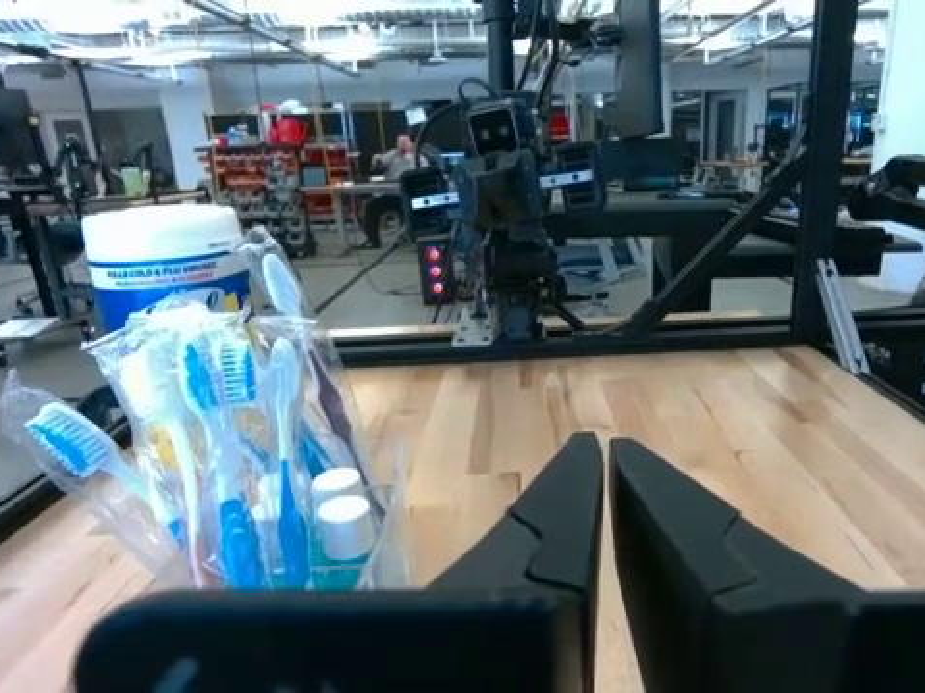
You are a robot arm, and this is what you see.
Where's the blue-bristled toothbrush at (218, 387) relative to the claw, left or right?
Left.
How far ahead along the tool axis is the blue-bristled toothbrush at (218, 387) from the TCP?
12.5 centimeters.
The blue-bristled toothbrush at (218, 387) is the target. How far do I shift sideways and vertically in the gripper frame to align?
13.8 centimeters to the left; 4.0 centimeters down.
